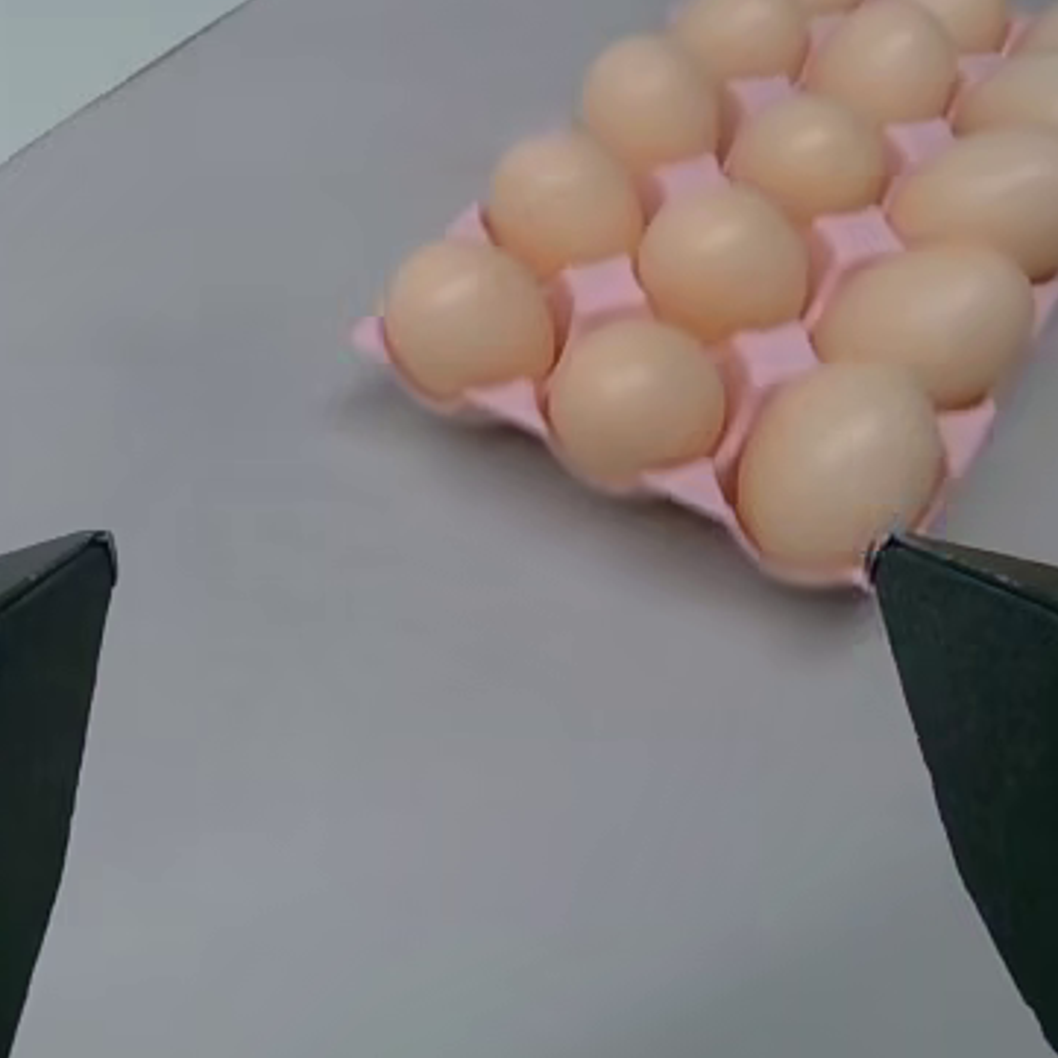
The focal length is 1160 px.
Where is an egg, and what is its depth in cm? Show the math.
Location: (948, 312)
Endpoints: (852, 280), (1021, 353)
Size in the image = sqrt((1021 - 852)^2 + (353 - 280)^2) = 184 px
True size ≈ 3.9 cm
Distance from the camera = focal length * true size / size in the image = 1160 * 3.9 / 184 = 24.6 cm
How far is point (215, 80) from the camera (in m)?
0.40
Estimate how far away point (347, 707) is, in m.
0.24
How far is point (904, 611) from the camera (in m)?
0.10
